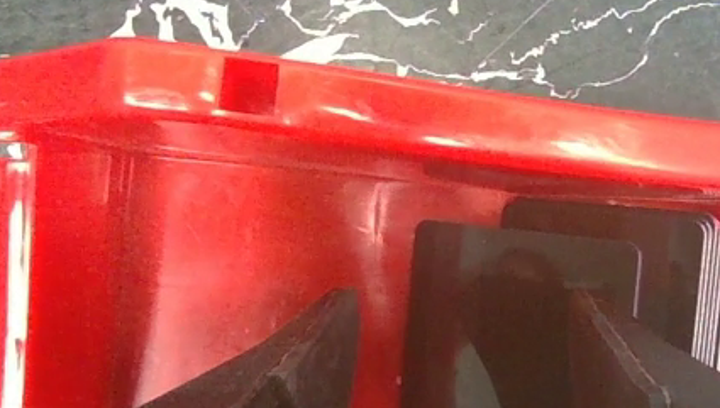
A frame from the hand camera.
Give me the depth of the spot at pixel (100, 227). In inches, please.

6

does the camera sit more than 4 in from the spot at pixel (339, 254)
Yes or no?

yes

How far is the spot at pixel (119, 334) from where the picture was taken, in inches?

7

